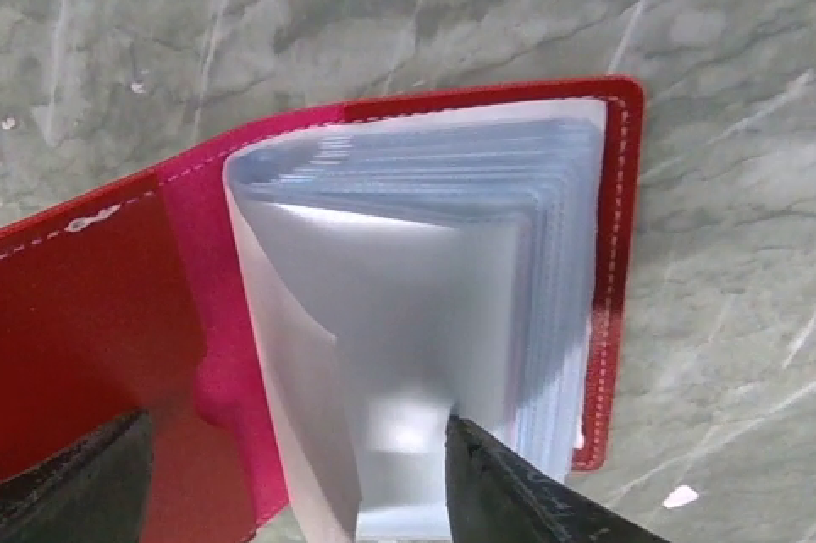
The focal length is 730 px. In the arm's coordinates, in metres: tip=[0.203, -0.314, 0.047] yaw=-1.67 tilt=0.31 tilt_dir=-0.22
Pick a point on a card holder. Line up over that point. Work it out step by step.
Card holder: at (17, 357)
Spot straight below the gripper: (296, 423)
Offset right in the image ≈ -0.047 m
Offset up in the image ≈ 0.026 m
Image right, in the arm's axes = (cos(yaw), sin(yaw)) = (cos(-1.67), sin(-1.67)) = (-0.099, -0.995)
Image up, in the arm's axes = (-sin(yaw), cos(yaw)) = (0.995, -0.099)
Move = offset right × image right + offset up × image up = -0.047 × (-0.099, -0.995) + 0.026 × (0.995, -0.099) = (0.031, 0.044) m
New position = tip + move = (0.203, -0.314) + (0.031, 0.044) = (0.234, -0.270) m
Length of the move = √(0.031² + 0.044²) = 0.054 m
Lined up before moving (within 0.02 m)? 0.054 ≥ 0.02, so no
